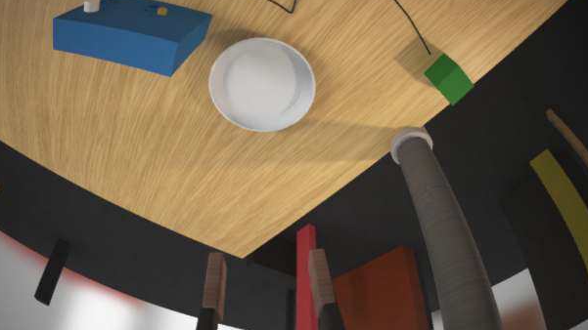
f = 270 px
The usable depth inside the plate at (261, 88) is 18 mm.
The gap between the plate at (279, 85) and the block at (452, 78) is 191 mm.
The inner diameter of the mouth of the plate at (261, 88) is 166 mm.
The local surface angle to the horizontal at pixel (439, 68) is 90 deg.
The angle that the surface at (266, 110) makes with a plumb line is 90 deg.
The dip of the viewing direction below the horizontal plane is 48 deg.
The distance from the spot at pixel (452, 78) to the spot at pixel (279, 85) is 283 mm.
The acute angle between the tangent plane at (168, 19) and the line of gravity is 0 deg.
